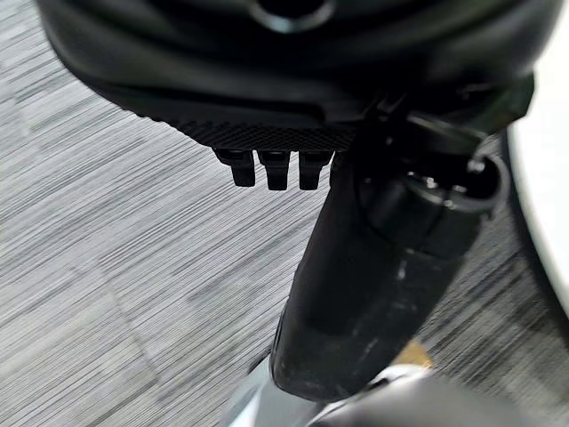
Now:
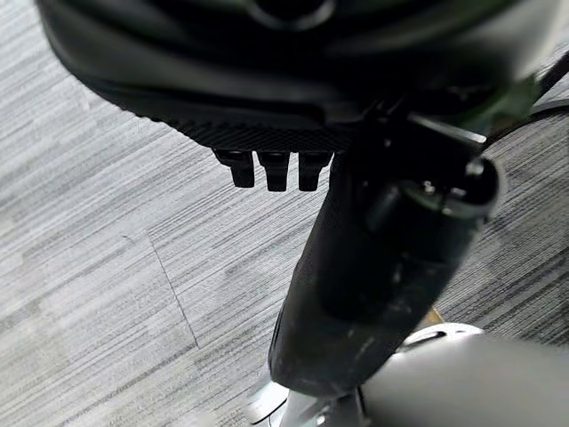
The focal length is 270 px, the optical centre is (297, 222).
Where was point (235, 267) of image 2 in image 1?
[197, 294]
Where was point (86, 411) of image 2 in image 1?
out of view
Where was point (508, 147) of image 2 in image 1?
hidden
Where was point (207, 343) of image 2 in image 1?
[171, 378]
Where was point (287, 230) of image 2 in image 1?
[251, 252]
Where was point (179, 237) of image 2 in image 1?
[134, 265]
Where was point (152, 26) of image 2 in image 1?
on the gripper
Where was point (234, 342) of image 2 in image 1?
[199, 375]
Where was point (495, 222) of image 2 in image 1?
hidden
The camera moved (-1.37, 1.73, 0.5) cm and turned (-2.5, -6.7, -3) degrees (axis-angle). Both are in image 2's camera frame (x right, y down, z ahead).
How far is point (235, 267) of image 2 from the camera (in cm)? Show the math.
In image 1: (197, 294)
Lens distortion: small
Corrected for the turn = (197, 294) rotated by (2.5, 6.7, 3) degrees = (229, 275)
Parallax in y = 275 - 267 = 8 px, too small to triangulate
Depth by eye ~ 60.9 cm
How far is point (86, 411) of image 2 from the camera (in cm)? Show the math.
In image 1: out of view, so can't triangulate
Depth by eye ~ 56.9 cm
